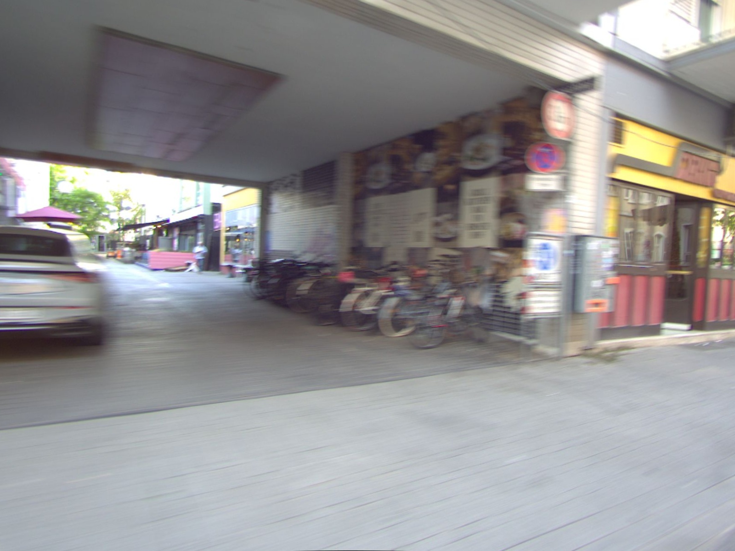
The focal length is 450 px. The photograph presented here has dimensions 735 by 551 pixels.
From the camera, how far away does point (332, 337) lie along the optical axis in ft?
22.9

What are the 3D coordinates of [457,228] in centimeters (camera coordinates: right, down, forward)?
(171, -86, 872)

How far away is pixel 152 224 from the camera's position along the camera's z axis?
4615cm

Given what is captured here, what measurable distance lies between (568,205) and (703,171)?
168 inches

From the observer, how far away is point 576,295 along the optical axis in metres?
6.43

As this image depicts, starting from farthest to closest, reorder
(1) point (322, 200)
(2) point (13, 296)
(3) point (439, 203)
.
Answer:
(1) point (322, 200) → (3) point (439, 203) → (2) point (13, 296)

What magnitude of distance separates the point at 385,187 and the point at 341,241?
7.06ft

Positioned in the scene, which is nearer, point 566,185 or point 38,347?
point 38,347

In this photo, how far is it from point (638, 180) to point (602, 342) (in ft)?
8.76

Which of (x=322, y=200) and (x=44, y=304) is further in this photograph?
(x=322, y=200)

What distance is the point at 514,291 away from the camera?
7594 millimetres

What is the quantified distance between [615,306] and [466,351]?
2998mm

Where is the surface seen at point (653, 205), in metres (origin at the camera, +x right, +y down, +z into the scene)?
(5.35, -1.25, 8.67)

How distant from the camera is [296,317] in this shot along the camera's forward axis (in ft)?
29.3

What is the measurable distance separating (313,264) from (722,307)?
922 centimetres

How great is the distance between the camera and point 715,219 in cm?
1057

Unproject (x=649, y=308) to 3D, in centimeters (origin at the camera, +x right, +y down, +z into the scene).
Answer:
(506, 56, 827)

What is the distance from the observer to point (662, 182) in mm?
8143

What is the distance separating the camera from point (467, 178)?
27.9 feet

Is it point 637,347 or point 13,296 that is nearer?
point 13,296

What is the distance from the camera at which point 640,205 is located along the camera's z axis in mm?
8755

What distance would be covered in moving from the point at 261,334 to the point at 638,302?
6536mm

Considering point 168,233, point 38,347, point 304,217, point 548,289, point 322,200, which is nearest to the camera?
point 38,347
